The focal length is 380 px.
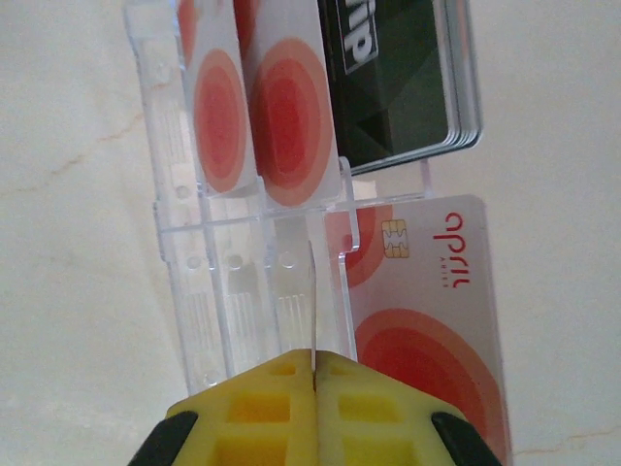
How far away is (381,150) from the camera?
0.105 metres

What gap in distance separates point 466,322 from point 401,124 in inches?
2.09

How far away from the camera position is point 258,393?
0.072 meters

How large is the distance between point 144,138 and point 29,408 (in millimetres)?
151

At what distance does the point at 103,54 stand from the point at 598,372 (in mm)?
316

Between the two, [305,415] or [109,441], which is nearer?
[305,415]

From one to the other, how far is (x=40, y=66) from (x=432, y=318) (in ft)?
0.701

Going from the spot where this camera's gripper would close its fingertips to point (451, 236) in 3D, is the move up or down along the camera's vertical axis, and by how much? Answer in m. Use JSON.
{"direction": "up", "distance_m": 0.033}

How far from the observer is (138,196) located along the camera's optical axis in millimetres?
193

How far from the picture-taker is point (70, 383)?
0.195 meters

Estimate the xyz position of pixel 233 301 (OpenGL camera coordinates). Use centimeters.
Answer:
(-3.9, -3.5, -19.8)

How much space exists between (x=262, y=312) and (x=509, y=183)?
150 millimetres

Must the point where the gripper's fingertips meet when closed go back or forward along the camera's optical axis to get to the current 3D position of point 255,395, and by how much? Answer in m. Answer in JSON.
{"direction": "back", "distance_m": 0.022}

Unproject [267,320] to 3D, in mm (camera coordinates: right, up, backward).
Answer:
(-21, -46, -198)

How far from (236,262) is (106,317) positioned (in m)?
0.073

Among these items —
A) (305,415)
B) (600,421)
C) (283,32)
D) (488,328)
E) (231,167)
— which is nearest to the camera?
(305,415)

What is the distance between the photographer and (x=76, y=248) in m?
0.192

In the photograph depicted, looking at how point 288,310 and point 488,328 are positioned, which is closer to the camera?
point 488,328

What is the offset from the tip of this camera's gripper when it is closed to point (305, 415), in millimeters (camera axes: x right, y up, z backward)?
(-2, 3, 30)

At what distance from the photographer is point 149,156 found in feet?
0.630

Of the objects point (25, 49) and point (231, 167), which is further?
point (25, 49)

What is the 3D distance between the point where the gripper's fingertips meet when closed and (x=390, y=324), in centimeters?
3.3

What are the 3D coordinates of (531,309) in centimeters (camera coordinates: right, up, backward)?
(12.3, -4.2, -21.0)

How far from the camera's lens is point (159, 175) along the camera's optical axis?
0.631 feet

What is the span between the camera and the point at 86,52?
187 mm

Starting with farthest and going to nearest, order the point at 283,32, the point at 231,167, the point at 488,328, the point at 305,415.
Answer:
1. the point at 231,167
2. the point at 283,32
3. the point at 488,328
4. the point at 305,415

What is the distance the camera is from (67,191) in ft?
0.624
